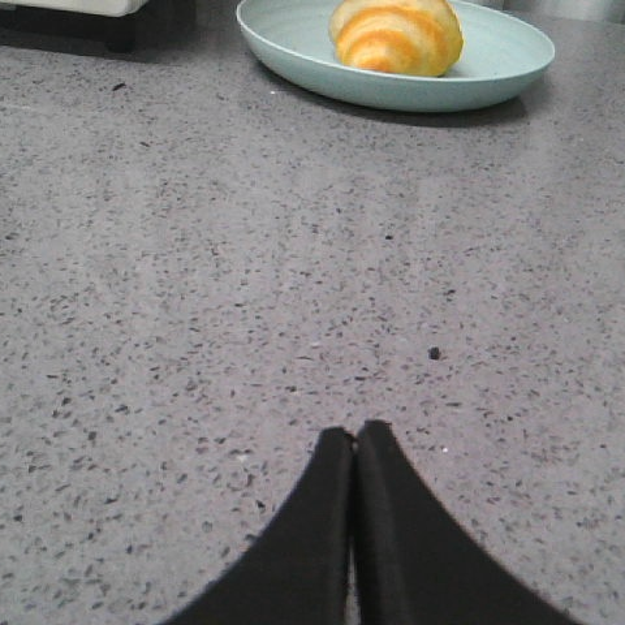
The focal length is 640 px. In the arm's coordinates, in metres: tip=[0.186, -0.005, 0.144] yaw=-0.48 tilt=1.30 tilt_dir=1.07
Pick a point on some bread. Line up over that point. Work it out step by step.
Bread: pixel (410, 38)
Spot straight below the gripper: (351, 590)
Gap right in the image ≈ 0.034 m
Gap up in the image ≈ 0.309 m
Image right, in the arm's axes = (cos(yaw), sin(yaw)) = (cos(-0.48), sin(-0.48)) = (0.887, -0.462)
Image up, in the arm's axes = (-sin(yaw), cos(yaw)) = (0.462, 0.887)
Move = gap right · image right + gap up · image up = 0.034 · (0.887, -0.462) + 0.309 · (0.462, 0.887) = (0.173, 0.258) m
Goal = tip + move = (0.186, -0.005) + (0.173, 0.258) = (0.359, 0.253) m
Length of the move = √(0.173² + 0.258²) = 0.311 m
Lined up to begin with (within 0.02 m)? 0.311 ≥ 0.02, so no
